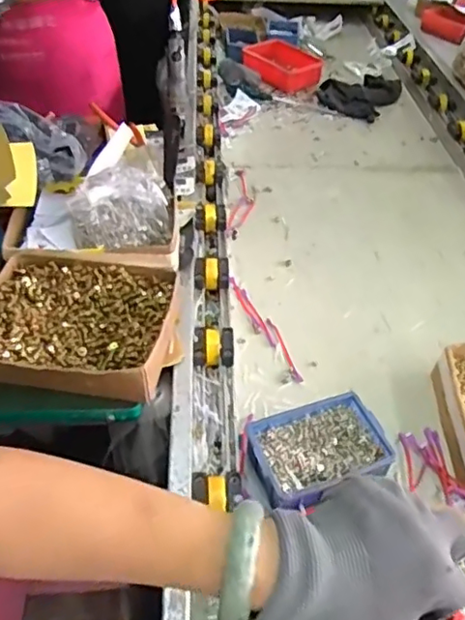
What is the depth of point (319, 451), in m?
0.65
